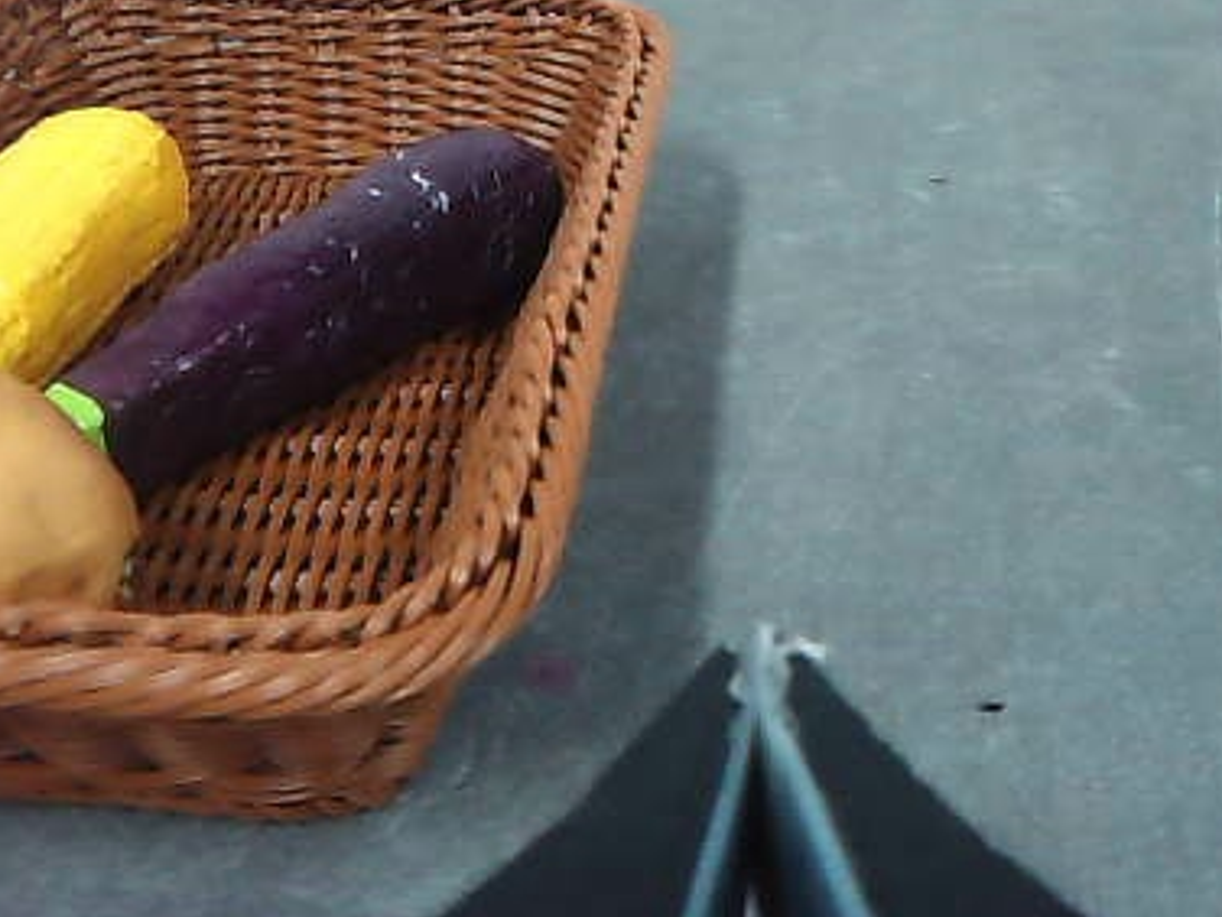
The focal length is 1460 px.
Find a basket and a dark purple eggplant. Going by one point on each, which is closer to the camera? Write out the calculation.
Basket: at (326, 580), depth ≈ 29.9 cm
Dark purple eggplant: at (427, 245), depth ≈ 34.9 cm
Comparison: 29.9 < 34.9
Answer: basket
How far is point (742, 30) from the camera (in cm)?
60.4
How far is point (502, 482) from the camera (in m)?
0.24
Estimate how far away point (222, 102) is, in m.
0.44
